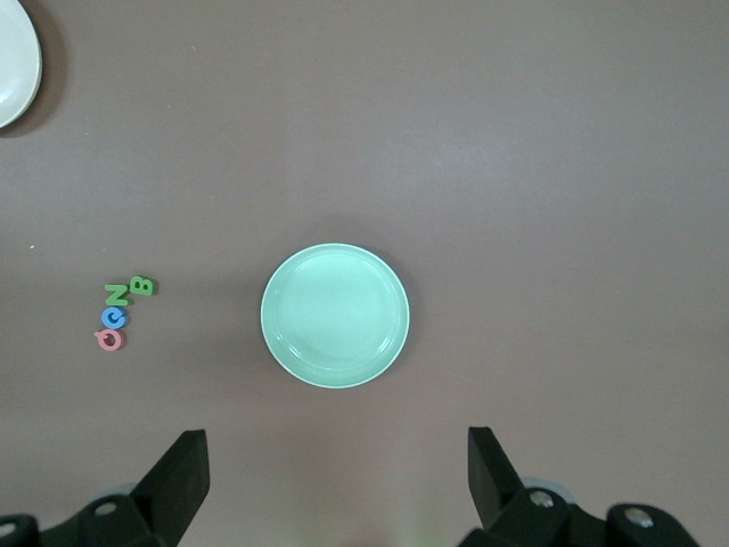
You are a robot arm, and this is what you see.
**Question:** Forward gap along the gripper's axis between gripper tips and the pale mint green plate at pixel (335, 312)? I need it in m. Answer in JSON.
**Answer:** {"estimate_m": 0.443}

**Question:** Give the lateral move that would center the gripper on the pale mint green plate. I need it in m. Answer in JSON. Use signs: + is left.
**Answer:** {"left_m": 0.029}

